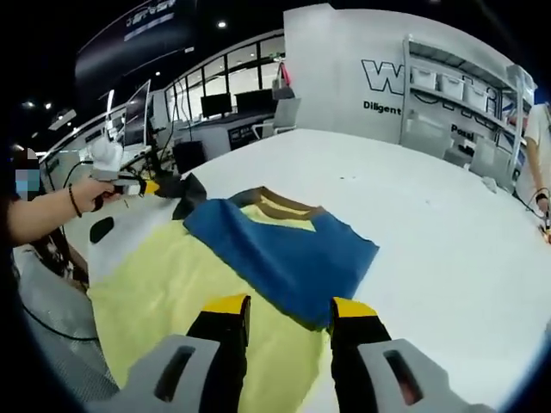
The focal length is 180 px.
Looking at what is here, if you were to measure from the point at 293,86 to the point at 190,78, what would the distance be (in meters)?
3.766

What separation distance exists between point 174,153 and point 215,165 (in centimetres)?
229.1

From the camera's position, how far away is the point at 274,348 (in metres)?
0.143

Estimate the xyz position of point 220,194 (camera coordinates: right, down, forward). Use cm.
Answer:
(-14.9, -4.8, 39.6)

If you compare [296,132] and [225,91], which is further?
[225,91]

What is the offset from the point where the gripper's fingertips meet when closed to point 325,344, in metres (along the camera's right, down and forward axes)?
(0.027, 0.071, 0.015)

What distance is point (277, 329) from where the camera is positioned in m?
0.161

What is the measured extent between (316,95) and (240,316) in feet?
9.018

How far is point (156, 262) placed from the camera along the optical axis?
0.233 metres

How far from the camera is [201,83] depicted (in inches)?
139.15

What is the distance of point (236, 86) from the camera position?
127.32 inches

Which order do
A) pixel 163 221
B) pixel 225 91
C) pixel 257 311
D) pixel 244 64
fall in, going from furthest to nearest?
pixel 225 91 → pixel 244 64 → pixel 163 221 → pixel 257 311

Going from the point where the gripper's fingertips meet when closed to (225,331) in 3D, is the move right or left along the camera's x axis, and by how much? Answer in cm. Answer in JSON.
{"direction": "left", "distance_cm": 3.7}

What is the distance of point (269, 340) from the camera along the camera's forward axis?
5.92 inches

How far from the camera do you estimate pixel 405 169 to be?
494 millimetres

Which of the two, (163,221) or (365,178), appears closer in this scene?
(163,221)

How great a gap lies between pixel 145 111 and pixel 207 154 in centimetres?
200.1

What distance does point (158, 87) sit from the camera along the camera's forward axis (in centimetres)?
355.1

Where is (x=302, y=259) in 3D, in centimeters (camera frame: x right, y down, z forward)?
(2.2, 5.7, 23.1)

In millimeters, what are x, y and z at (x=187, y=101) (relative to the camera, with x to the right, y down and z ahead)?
(-2936, -3396, 4042)

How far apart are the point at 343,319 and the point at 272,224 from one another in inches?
8.69

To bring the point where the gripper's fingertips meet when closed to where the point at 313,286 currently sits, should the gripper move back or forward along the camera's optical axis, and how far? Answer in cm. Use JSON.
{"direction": "forward", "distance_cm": 6.8}

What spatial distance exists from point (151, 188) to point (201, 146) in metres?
2.165

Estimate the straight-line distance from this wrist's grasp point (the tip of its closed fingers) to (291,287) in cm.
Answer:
7.5

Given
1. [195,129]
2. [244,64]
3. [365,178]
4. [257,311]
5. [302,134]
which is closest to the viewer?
[257,311]

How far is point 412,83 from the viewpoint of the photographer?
3.554ft

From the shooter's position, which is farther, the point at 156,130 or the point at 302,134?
the point at 156,130
